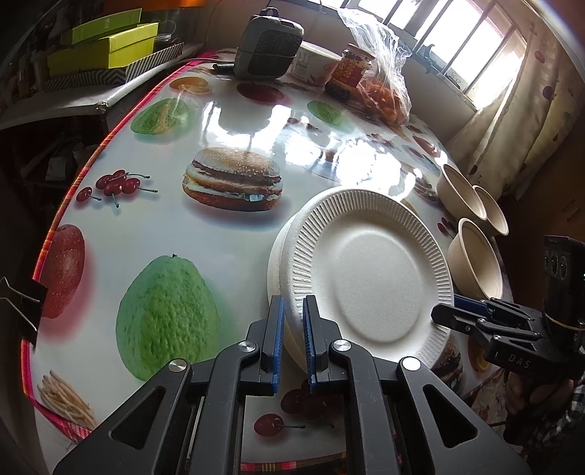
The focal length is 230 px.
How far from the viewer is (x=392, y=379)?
62mm

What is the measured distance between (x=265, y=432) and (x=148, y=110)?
0.353 metres

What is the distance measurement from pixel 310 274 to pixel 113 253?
14.5 centimetres

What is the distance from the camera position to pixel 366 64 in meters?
0.329

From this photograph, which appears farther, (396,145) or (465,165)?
(465,165)

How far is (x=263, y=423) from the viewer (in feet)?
0.363

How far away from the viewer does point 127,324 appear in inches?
4.44

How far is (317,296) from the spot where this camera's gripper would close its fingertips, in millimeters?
19

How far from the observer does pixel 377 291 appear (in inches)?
6.47

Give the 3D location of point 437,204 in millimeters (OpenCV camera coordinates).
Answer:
(253, -72, 326)

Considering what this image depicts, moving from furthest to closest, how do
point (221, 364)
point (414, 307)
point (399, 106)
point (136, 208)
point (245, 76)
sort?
1. point (399, 106)
2. point (245, 76)
3. point (414, 307)
4. point (136, 208)
5. point (221, 364)

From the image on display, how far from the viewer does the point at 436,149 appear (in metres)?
0.492

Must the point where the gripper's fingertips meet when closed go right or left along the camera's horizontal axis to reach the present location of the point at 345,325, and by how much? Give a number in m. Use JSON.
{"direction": "right", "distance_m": 0.037}

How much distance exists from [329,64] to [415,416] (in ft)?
1.791

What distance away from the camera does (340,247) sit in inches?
6.49

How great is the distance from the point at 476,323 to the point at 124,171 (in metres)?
0.336

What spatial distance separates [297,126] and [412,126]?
0.470m

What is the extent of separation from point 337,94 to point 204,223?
42.2 centimetres

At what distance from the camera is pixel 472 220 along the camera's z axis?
28.2 cm

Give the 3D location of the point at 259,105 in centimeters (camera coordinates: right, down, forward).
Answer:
(-4.7, -20.8, 28.5)

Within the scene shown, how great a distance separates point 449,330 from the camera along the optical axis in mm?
154

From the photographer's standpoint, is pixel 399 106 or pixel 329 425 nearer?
pixel 329 425

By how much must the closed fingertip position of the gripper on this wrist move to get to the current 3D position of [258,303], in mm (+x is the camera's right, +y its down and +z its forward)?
(-23, 6, 22)

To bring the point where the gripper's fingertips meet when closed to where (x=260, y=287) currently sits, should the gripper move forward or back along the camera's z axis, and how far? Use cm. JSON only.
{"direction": "forward", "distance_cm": 2.9}

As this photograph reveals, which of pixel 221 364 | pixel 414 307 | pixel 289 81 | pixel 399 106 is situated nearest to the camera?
pixel 221 364

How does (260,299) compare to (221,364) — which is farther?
(260,299)

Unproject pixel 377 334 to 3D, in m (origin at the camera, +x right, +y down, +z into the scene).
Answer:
(0.065, 0.067, 0.150)
